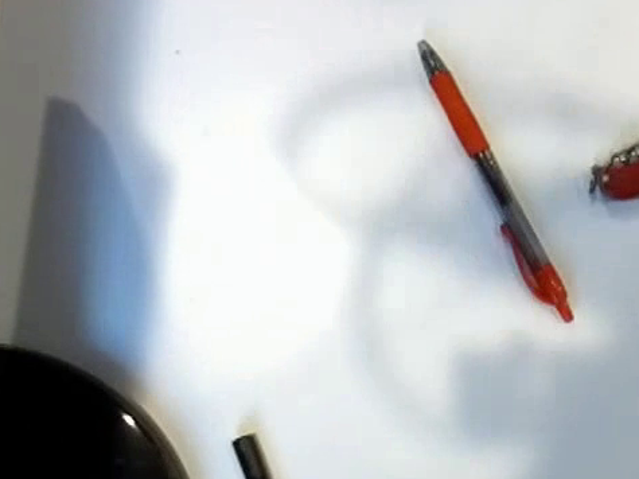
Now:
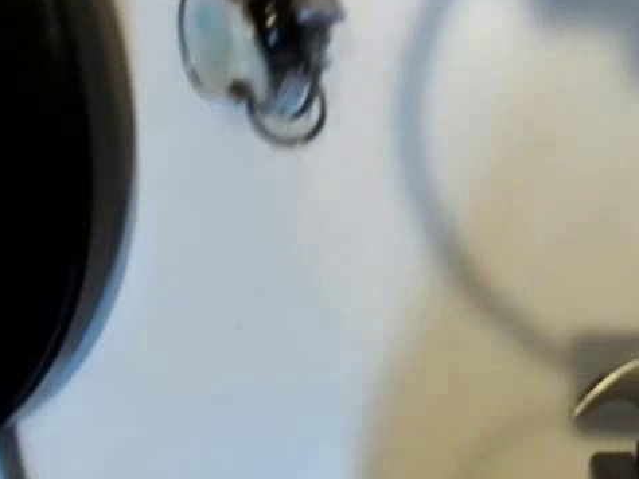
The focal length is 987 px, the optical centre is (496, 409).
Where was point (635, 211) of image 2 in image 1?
out of view
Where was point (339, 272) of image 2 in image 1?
out of view
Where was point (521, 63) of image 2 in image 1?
out of view
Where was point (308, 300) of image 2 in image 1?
out of view
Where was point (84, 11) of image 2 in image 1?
out of view
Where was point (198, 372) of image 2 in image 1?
out of view
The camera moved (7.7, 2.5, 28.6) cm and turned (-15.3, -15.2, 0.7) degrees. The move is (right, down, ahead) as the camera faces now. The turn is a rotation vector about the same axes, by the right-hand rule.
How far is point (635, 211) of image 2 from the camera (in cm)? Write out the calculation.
In image 1: out of view, so can't triangulate
Depth by eye ≈ 23.1 cm
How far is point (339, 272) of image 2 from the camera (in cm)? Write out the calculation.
In image 1: out of view, so can't triangulate
Depth by eye ≈ 24.9 cm
